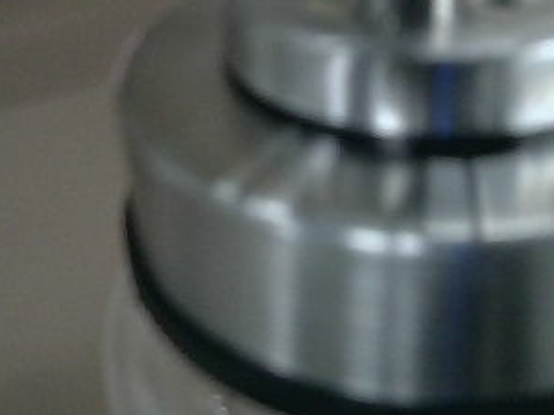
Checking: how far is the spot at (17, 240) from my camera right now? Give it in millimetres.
316 mm
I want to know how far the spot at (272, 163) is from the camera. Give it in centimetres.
27 cm
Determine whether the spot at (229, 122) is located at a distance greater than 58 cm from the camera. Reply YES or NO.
NO
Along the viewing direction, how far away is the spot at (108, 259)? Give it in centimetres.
32 cm
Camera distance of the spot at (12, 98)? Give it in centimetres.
32 cm
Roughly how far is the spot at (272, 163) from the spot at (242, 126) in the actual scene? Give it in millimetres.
22 mm
